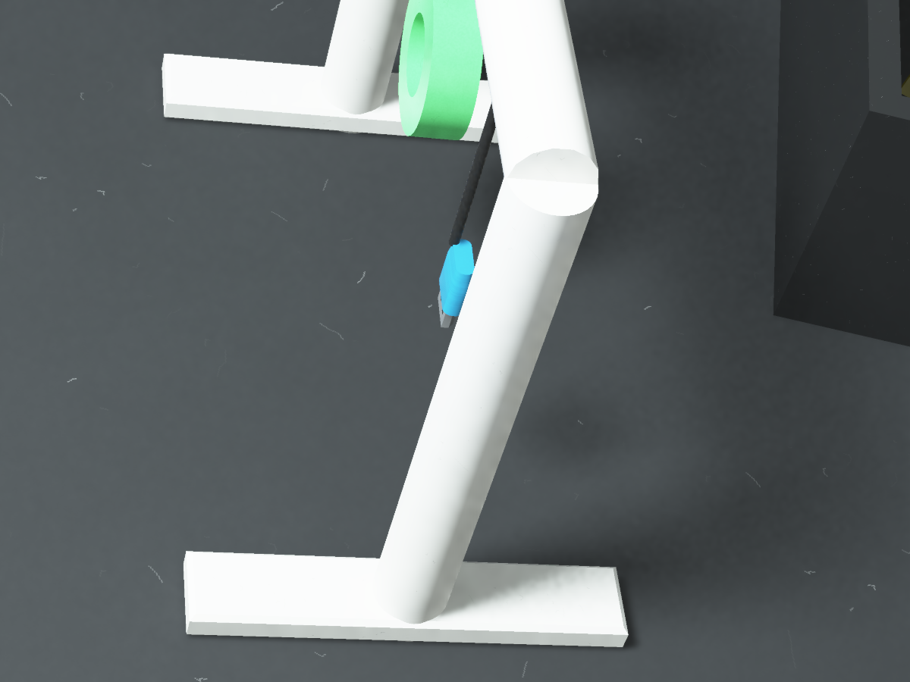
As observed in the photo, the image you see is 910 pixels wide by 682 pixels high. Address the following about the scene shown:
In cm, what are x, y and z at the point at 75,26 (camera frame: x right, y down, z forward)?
(-16.3, -13.6, 104.5)

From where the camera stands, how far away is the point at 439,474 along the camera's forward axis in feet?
2.63

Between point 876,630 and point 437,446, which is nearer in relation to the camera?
point 437,446

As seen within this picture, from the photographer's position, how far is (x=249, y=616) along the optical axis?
2.790ft

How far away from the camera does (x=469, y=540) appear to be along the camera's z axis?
0.84m

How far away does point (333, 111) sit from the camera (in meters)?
1.03

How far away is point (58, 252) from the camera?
95.8 cm

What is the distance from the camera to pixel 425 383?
3.130 feet

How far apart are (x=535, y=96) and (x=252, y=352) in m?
0.26

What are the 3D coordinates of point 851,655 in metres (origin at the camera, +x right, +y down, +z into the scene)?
(0.149, 0.118, 0.911)

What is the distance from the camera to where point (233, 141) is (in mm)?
1020

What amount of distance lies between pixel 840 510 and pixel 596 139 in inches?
8.33

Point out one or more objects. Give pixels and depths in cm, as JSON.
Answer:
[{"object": "plug", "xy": [455, 281], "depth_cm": 83.0}]

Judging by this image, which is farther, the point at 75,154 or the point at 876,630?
the point at 75,154

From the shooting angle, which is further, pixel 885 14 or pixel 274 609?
pixel 885 14

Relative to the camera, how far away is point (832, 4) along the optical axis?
1.04 meters

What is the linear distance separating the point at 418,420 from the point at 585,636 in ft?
0.38

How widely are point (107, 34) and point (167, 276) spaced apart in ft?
0.46
